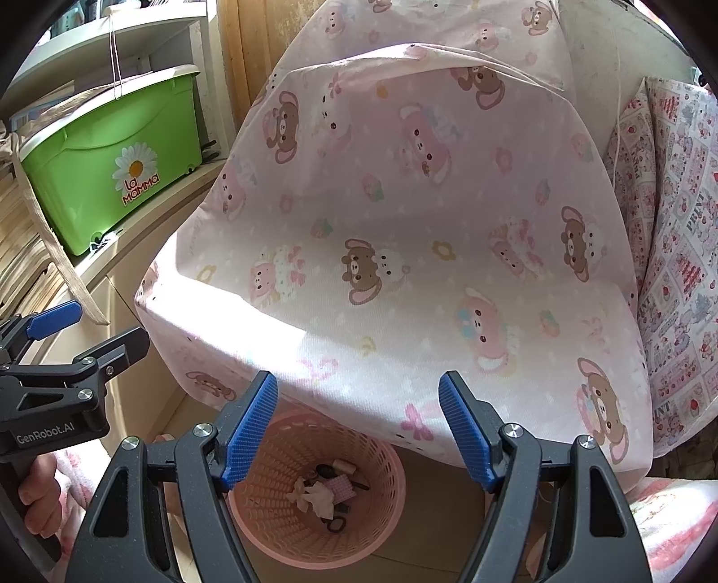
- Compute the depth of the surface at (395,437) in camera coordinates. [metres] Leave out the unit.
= 0.173
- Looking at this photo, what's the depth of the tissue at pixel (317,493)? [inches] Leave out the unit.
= 16.5
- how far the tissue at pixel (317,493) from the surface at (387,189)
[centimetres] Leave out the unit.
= 51.2
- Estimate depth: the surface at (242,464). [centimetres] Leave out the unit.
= 7.0
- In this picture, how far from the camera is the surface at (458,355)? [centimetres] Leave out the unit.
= 19.4
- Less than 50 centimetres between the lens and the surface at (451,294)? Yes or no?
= Yes
